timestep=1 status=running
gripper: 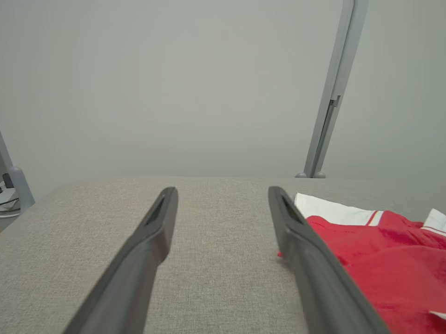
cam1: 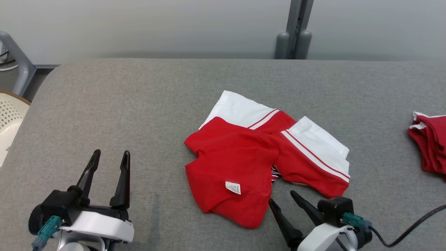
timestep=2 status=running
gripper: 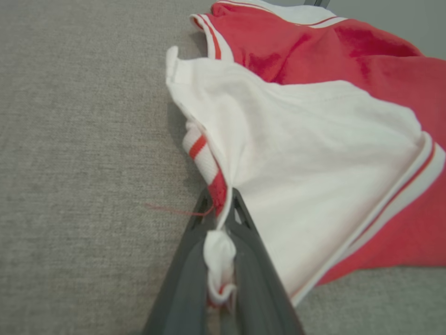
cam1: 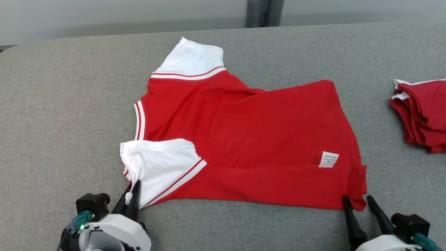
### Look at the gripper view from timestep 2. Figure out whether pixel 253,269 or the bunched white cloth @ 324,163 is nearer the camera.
Pixel 253,269

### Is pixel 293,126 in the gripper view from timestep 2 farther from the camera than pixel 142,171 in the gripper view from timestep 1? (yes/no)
No

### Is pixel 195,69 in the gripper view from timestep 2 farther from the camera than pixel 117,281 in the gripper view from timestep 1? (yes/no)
Yes

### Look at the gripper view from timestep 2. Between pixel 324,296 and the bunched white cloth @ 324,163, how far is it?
Around 6.1 cm

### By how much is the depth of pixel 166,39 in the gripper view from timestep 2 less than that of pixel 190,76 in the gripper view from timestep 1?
47.4 cm

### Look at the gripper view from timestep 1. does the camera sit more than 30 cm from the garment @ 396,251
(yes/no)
No

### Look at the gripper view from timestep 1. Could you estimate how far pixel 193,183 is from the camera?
Around 44.2 cm

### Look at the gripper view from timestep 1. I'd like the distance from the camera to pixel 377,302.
Around 17.2 cm

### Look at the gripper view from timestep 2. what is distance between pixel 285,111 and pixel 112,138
Around 8.9 cm

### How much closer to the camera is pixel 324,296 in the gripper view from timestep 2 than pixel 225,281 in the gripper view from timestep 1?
14.1 cm

